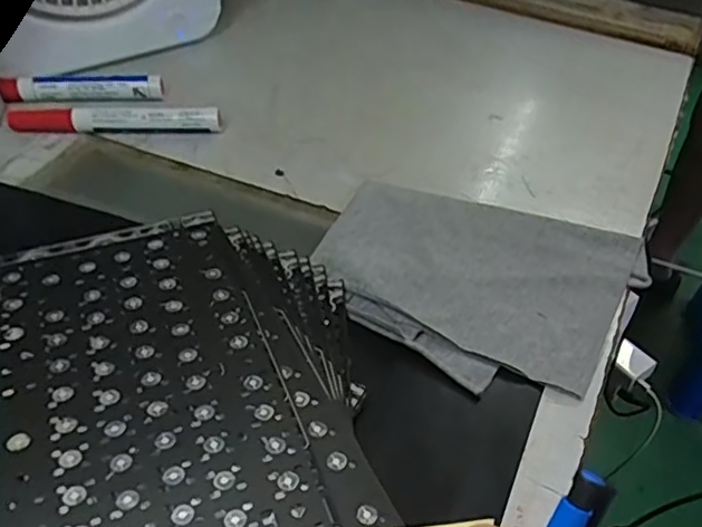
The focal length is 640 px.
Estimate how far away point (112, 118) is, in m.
0.439
